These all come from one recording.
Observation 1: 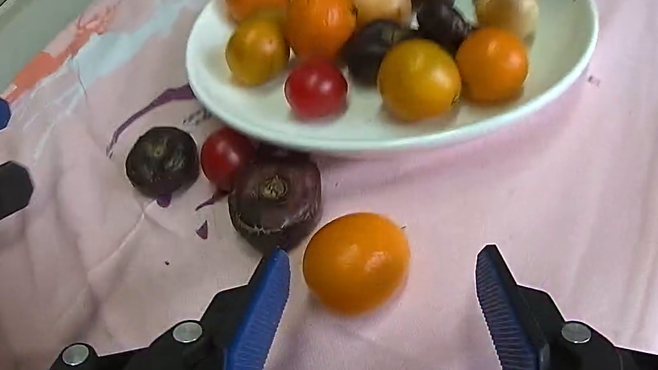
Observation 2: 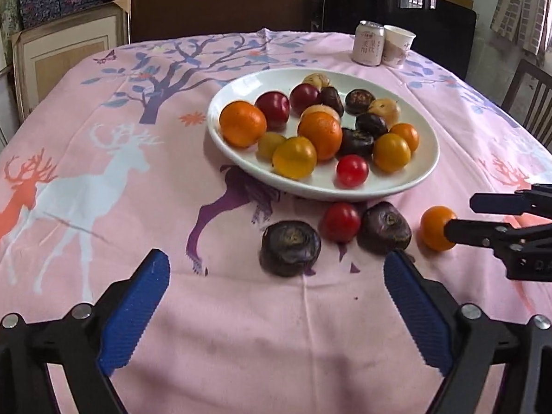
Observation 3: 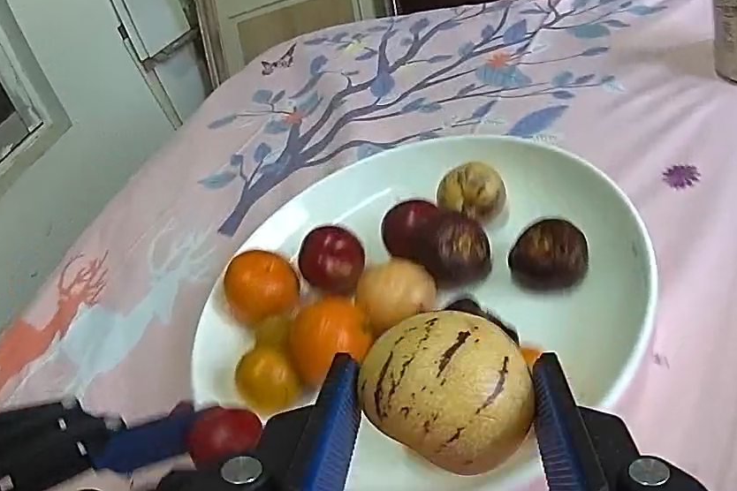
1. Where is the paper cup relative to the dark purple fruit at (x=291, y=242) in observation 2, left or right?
right
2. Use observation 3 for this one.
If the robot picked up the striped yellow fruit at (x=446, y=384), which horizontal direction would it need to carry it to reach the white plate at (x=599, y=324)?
right
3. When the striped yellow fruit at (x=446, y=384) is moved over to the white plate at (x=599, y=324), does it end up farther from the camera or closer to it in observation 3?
farther
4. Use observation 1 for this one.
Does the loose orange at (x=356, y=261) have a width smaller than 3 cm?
nope
